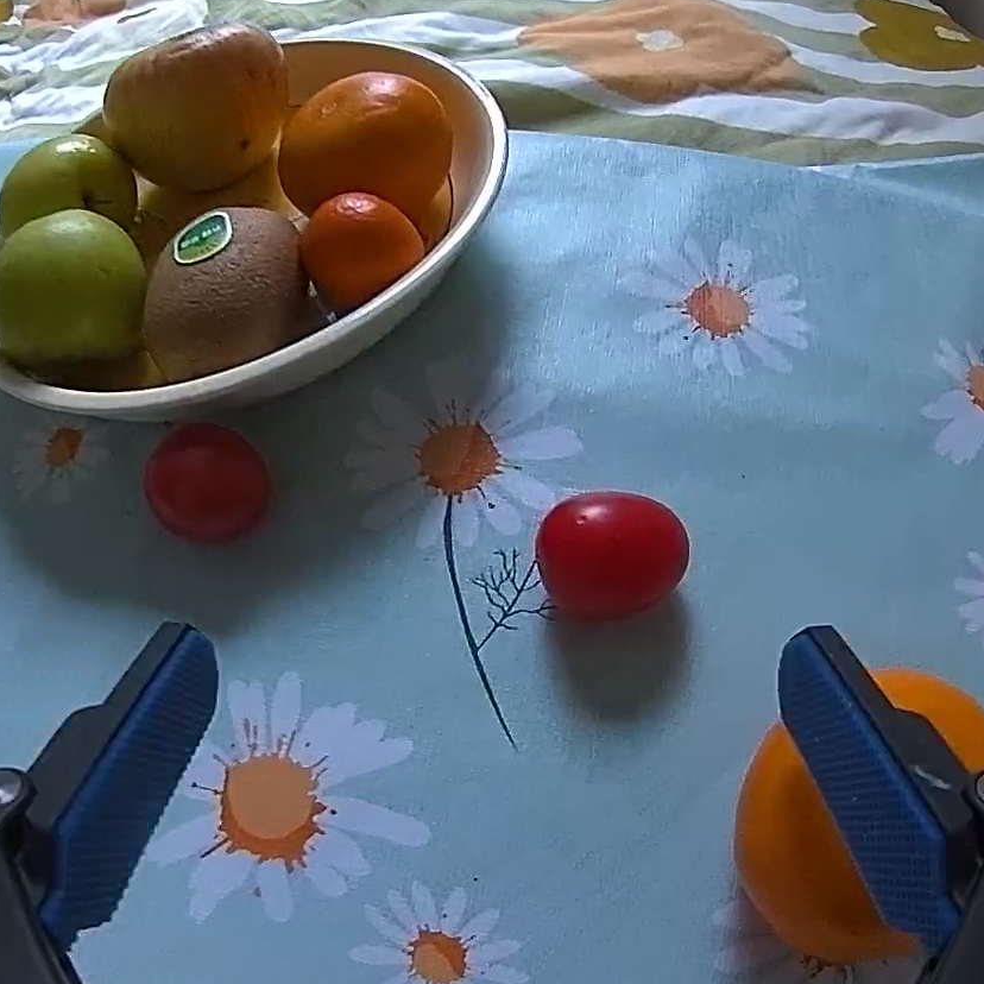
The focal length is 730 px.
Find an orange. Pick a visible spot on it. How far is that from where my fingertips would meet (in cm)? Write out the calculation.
Where the fingertips would meet: at (497, 637), depth ≈ 12.9 cm
Orange: at (360, 244), depth ≈ 19.4 cm
Ahead = object depth - fingertip depth = 19.4 - 12.9 = 6.5 cm
Right of the fingertips ≈ -3.7 cm
Down from the fingertips ≈ -8.9 cm
Total distance = √(ahead² + right² + down²) = √(6.5² + (-3.7)² + (-8.9)²) = 11.6 cm
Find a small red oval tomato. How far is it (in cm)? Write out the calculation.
Pixel: (611, 555)
Edge pixels: (536, 556), (688, 556)
Size in the image = 688 - 536 = 152 px
Actual size ≈ 3.4 cm
Distance from the camera = focal length · actual size / size in the image = 730 · 3.4 / 152 = 16.3 cm
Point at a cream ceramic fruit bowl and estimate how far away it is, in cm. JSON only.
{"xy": [314, 61], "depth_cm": 27.9}
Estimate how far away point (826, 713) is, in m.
0.09
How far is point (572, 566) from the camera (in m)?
0.16
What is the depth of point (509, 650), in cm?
16.8
